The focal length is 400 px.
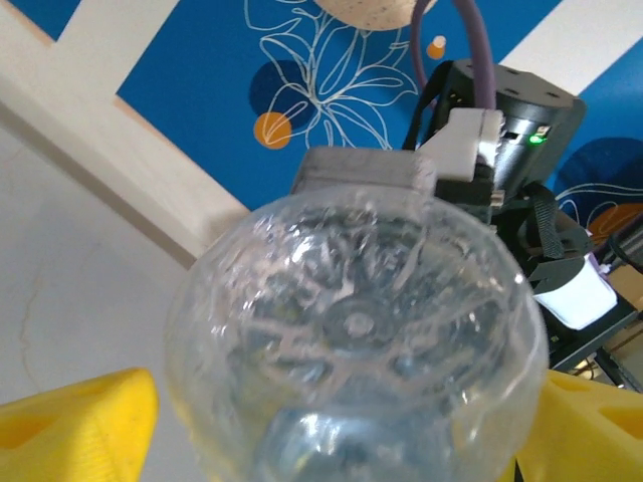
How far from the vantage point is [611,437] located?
0.060m

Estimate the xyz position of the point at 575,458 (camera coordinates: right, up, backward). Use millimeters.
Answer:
(44, -38, -68)

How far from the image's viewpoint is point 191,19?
1.948 ft

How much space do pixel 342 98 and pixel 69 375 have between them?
514 millimetres

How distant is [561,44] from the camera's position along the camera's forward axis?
0.580m

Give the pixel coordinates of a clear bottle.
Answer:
[352, 331]

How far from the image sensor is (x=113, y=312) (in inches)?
19.35

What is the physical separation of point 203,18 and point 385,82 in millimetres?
293

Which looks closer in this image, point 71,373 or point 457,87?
point 457,87

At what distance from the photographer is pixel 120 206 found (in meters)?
0.674

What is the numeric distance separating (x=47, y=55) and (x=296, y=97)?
0.402m

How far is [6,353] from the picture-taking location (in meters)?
0.370

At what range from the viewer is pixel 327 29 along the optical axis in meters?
0.591

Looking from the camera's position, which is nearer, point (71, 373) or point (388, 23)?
point (71, 373)

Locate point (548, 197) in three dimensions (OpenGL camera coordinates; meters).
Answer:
(0.124, 0.024, -0.216)

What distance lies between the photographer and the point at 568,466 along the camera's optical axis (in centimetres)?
7.0

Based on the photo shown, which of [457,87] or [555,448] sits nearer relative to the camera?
[555,448]

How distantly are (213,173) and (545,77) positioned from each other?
0.548m
